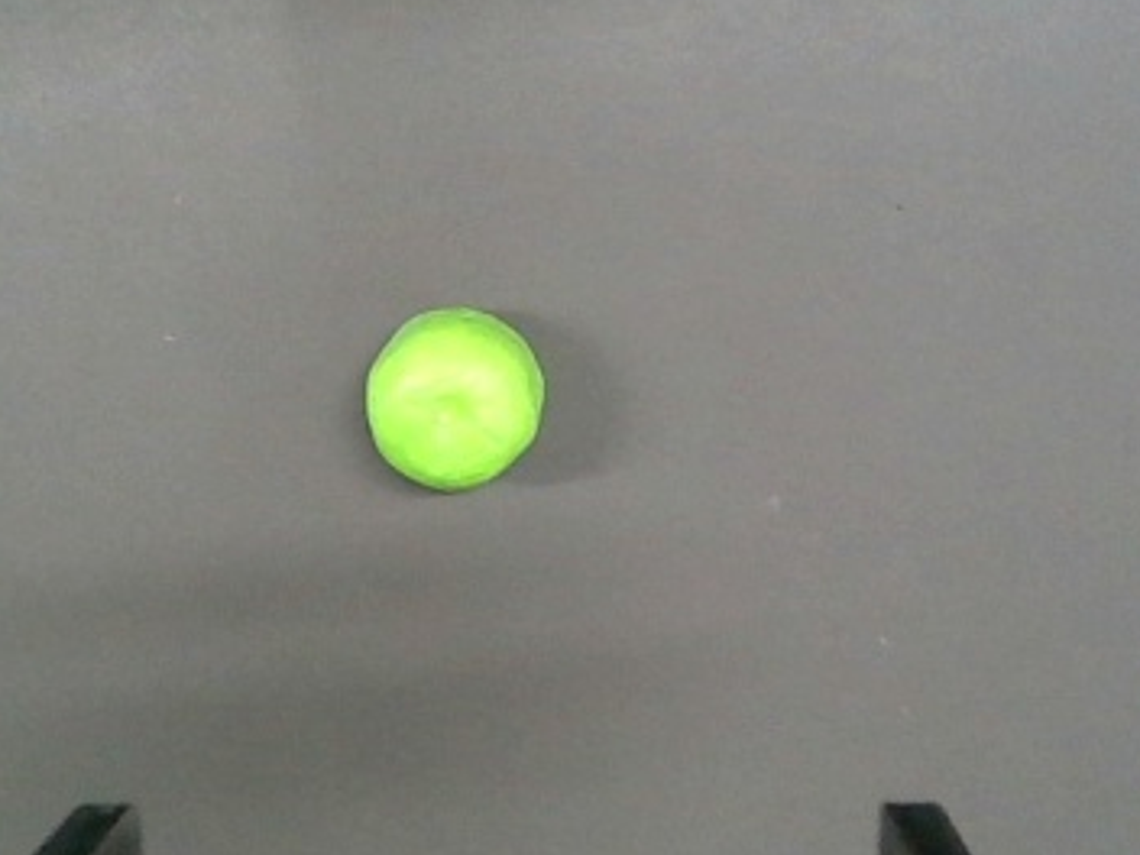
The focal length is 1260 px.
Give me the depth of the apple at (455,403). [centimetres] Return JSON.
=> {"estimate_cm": 51.6}
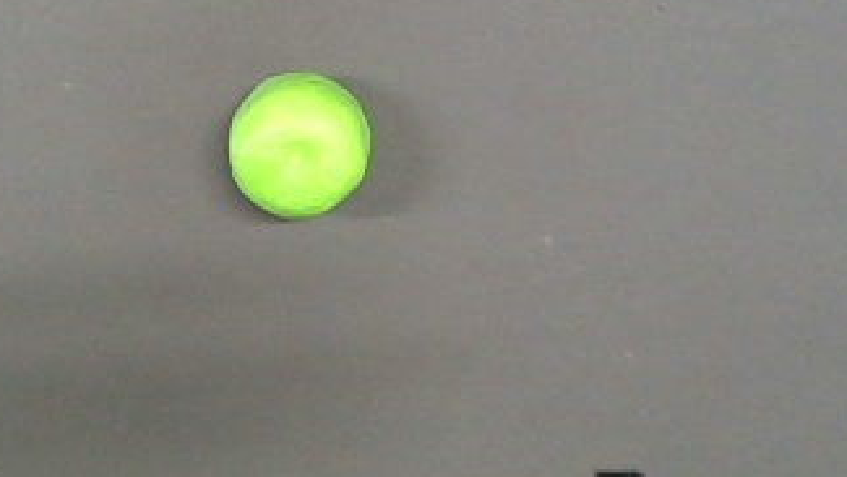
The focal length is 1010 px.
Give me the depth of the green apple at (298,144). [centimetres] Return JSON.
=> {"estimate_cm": 51.6}
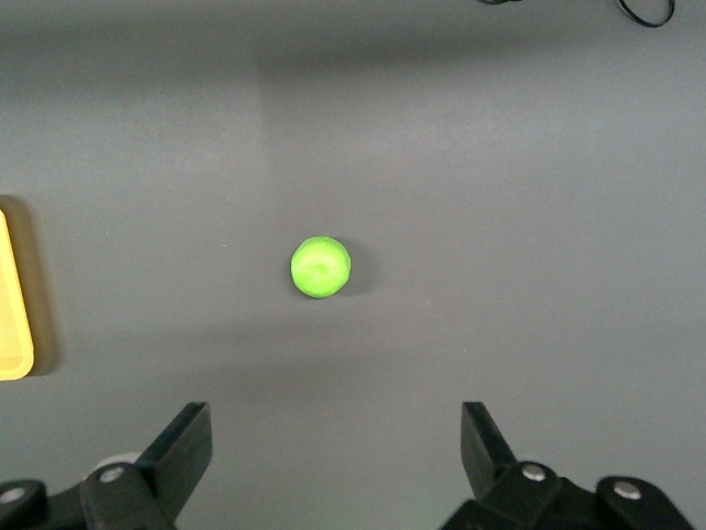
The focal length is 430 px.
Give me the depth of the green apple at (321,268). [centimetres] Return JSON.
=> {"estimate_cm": 52.0}
